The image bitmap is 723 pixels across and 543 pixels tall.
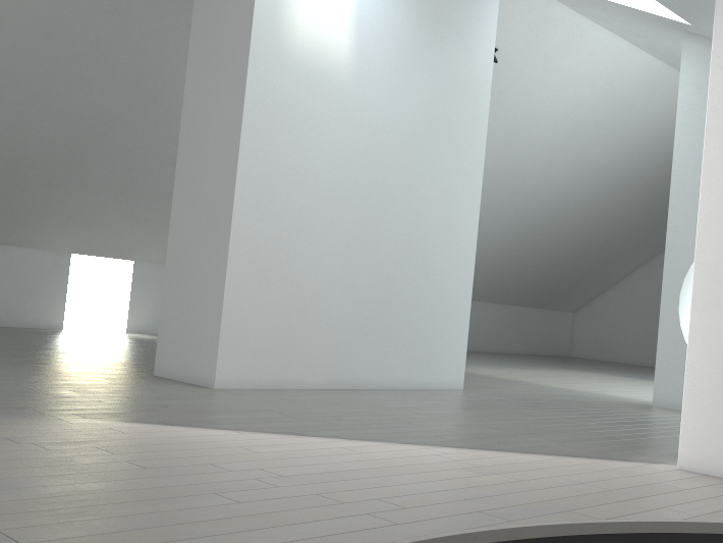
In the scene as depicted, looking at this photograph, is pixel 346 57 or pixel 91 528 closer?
pixel 91 528

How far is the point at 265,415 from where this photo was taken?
15.8 feet

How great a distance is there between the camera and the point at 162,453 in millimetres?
3411

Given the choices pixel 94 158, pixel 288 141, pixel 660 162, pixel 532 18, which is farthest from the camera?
pixel 660 162

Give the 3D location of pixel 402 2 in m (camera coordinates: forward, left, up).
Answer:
(6.99, -0.32, 2.08)

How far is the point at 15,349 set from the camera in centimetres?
726

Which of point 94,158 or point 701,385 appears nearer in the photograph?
point 701,385

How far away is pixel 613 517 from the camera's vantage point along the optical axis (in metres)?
3.09

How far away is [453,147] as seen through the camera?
752 centimetres

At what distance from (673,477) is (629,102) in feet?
29.7

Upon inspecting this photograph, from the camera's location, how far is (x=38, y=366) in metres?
6.16

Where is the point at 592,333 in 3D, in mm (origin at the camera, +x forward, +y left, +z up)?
(18463, -4700, -1265)

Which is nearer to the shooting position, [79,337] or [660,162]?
[79,337]

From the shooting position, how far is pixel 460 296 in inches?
302

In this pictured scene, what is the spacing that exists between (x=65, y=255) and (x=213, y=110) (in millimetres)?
5116

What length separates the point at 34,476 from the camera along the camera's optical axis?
9.25 feet

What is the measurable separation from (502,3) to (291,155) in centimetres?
437

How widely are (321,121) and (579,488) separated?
3.62 metres

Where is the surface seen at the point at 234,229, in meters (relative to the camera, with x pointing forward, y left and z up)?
(5.90, 0.83, 0.27)

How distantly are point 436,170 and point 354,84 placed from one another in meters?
1.13

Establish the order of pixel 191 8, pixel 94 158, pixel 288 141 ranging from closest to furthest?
pixel 288 141
pixel 191 8
pixel 94 158

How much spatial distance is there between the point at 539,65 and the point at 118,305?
1594 centimetres

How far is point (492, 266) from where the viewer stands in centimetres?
1528
